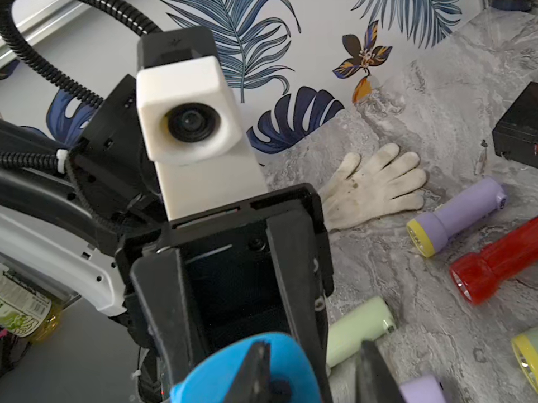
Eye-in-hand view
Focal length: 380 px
In this image, is the red flashlight located at (480, 270) less than 20 cm from the tips of the fingers?
[A] Yes
[B] No
B
